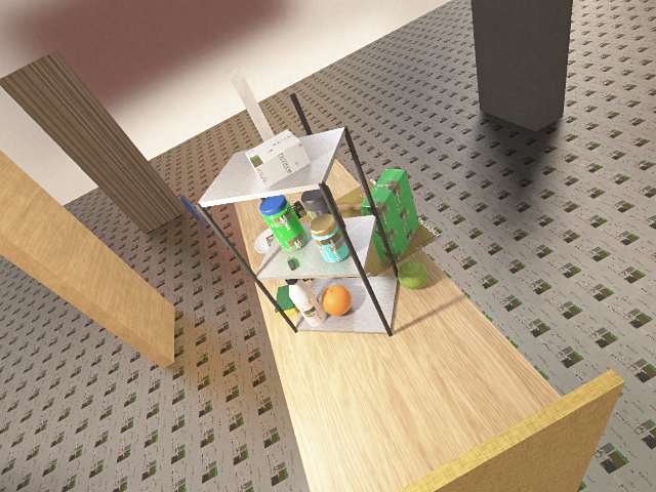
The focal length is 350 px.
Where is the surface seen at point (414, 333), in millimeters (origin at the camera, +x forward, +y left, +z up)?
(843, -208, -211)

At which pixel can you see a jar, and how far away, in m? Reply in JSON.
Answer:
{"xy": [328, 238], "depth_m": 0.707}

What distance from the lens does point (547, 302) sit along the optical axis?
153.3 cm

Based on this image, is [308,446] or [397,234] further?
[397,234]

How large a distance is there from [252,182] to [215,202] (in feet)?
0.263

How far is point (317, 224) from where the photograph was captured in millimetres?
717

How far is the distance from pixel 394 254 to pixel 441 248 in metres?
1.057

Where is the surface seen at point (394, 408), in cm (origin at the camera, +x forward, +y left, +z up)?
(74.0, -13.9, -34.3)

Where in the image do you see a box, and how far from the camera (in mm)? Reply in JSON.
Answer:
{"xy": [393, 212], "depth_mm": 943}

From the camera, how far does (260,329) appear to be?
2024mm

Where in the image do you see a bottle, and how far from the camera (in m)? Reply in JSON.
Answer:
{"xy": [306, 301], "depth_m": 0.882}

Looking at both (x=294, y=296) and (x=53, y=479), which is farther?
(x=53, y=479)

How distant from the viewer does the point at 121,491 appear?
1.635 meters

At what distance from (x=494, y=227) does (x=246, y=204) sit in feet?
4.379

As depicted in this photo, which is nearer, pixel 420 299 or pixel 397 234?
pixel 420 299

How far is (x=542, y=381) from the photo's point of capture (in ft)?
2.217

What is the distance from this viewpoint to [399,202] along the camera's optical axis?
0.963 metres

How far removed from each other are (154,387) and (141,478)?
471mm

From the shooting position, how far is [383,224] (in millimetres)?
927

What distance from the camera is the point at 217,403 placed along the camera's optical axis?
1781 mm
